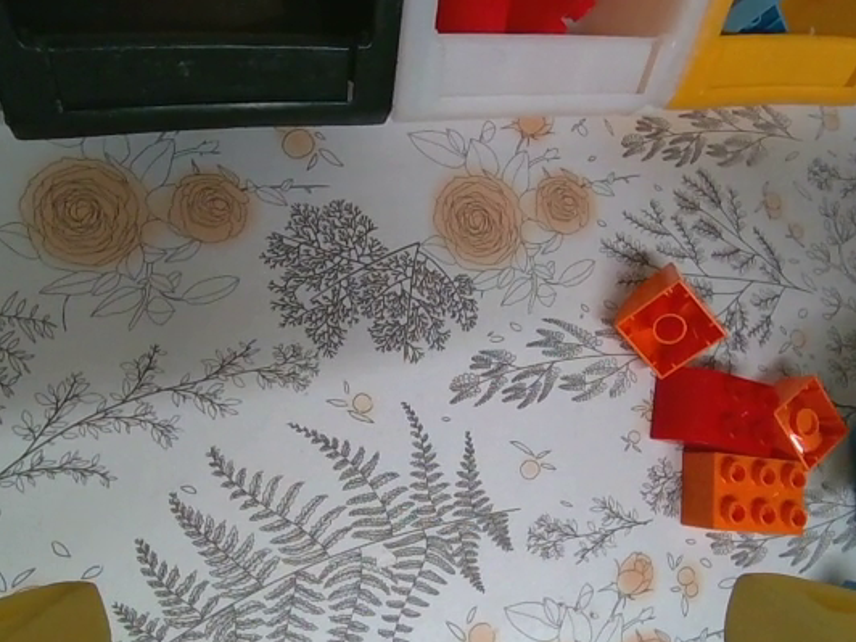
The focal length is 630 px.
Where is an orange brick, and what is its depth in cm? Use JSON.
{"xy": [737, 493], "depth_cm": 25.8}
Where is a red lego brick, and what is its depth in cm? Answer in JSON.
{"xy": [665, 321], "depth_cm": 25.8}
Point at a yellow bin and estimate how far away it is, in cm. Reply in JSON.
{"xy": [847, 37], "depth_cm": 27.3}
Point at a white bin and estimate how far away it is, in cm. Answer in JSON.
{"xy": [621, 61], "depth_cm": 23.7}
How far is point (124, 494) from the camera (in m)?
0.21
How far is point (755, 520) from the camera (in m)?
0.26
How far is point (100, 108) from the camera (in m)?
0.19
